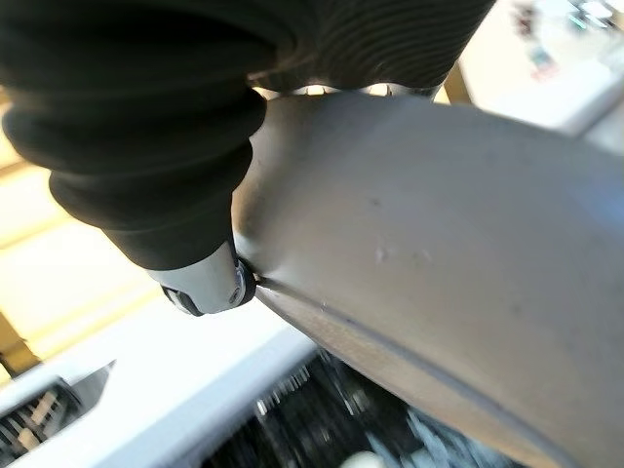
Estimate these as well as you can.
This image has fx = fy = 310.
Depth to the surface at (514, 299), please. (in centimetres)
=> approximately 7.9 cm
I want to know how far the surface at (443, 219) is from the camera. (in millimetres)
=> approximately 90 mm
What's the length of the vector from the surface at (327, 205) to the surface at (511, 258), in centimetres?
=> approximately 5.7 cm
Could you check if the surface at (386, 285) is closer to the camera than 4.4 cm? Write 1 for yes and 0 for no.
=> 0
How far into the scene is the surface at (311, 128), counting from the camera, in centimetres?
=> approximately 9.7 cm
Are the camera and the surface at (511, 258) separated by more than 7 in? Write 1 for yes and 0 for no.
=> 0
